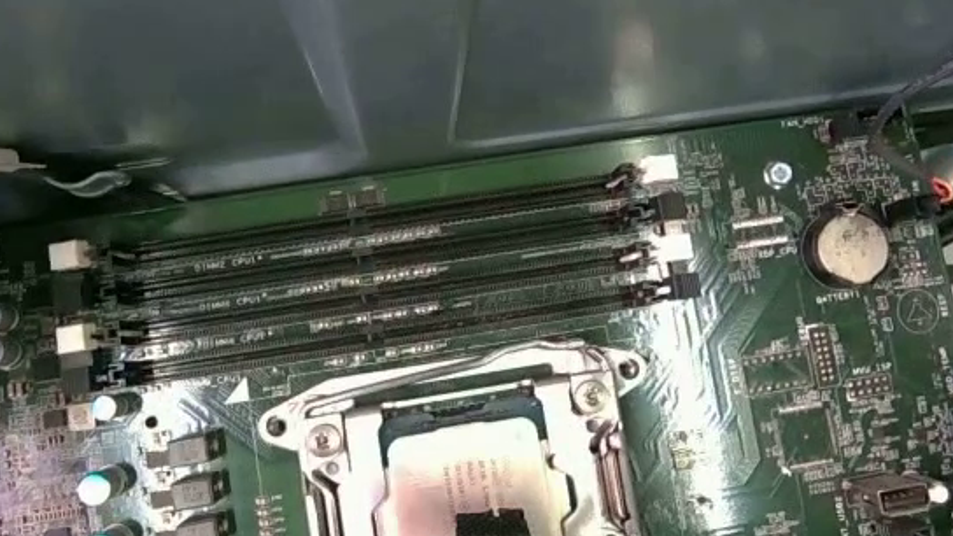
A gripper closing on the coin battery located at (847, 247) needs an opening of about one inch.
The camera sees the coin battery located at (847, 247) at a depth of seven inches.
In this image, the depth of the cpu cover located at (337, 458) is roughly seven inches.
The distance from the cpu cover located at (337, 458) to the coin battery located at (847, 247) is six inches.
